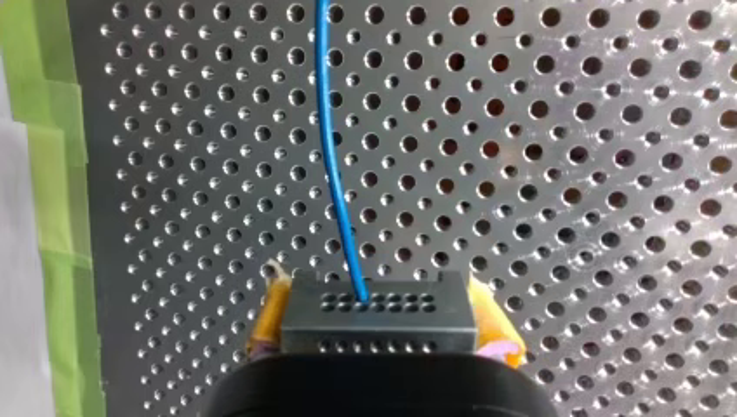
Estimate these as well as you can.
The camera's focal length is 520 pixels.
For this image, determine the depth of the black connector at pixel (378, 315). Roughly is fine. It's roughly 4 in from the lens.
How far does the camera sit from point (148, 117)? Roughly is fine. Somewhere near 12 in.
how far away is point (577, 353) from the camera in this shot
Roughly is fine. 11 in or so.
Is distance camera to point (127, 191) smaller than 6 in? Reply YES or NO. NO
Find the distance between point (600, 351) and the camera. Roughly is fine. Around 11 in.
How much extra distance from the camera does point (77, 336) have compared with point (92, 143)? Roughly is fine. I'd say 2 in.
